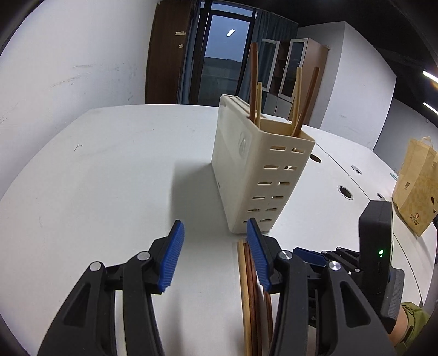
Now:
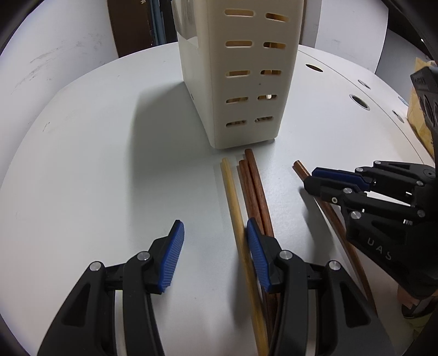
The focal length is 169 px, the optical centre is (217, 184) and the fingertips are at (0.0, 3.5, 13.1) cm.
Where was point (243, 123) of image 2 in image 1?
[257, 211]
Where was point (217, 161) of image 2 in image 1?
[233, 241]
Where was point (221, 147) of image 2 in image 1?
[235, 232]
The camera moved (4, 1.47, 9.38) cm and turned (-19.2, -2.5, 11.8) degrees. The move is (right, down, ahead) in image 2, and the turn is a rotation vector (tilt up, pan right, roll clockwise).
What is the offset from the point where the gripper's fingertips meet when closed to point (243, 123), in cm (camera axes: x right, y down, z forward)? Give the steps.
Same point in image 1: (257, 211)
Lens distortion: too large to triangulate
Depth ≈ 14.4 cm
Right of the camera ≈ 2.3 cm
Down from the camera ≈ -5.5 cm
Offset = (right, down, depth) − fingertips = (2.3, -5.5, 14.4) − (0.0, 3.5, 13.1) = (2.3, -9.0, 1.3) cm
Between the fingers? no
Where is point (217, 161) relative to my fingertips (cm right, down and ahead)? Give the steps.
Same point in image 1: (233, 241)
Lens distortion: too large to triangulate
Depth ≈ 16.3 cm
Right of the camera = (x − centre x) × depth ÷ focal length = (217 − 217) × 16.3 ÷ 169 = 0.0 cm
Down from the camera = (y − centre y) × depth ÷ focal length = (161 − 184) × 16.3 ÷ 169 = -2.2 cm
Offset = (right, down, depth) − fingertips = (0.0, -2.2, 16.3) − (0.0, 3.5, 13.1) = (0.0, -5.7, 3.2) cm
Between the fingers? no
